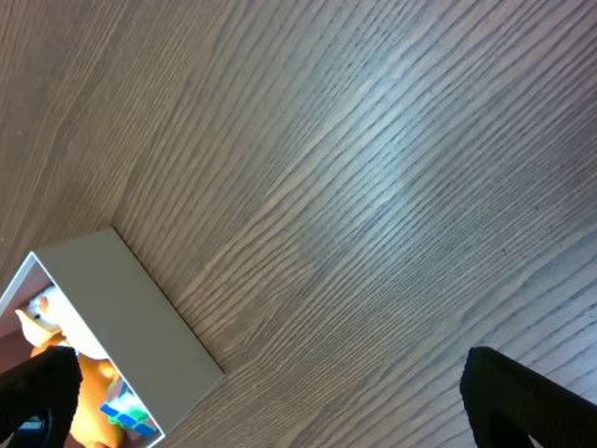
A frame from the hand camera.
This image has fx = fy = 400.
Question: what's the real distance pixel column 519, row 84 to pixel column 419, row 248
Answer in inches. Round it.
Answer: About 5 inches

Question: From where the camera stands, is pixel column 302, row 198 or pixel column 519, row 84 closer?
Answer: Pixel column 519, row 84

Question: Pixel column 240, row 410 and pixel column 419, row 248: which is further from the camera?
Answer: Pixel column 240, row 410

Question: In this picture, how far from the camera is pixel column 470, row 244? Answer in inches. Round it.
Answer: About 11 inches

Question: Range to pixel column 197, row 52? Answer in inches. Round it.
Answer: About 13 inches

